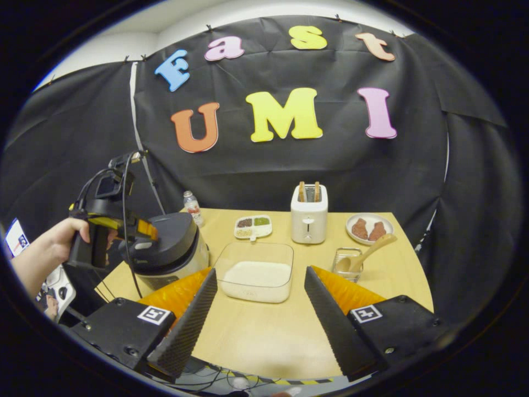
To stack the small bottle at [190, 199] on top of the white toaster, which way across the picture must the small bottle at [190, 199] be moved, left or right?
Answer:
right
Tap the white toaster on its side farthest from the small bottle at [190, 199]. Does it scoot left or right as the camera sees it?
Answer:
left
